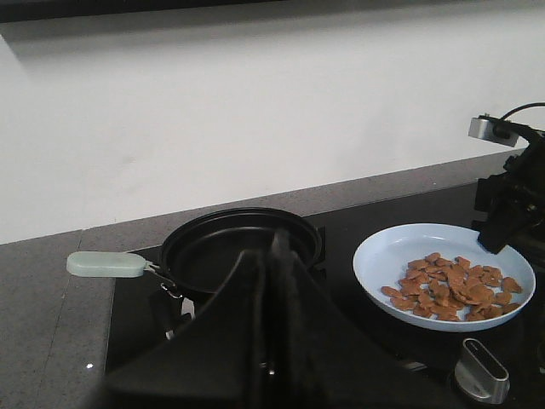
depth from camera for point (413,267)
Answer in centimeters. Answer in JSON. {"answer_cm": 50.2}
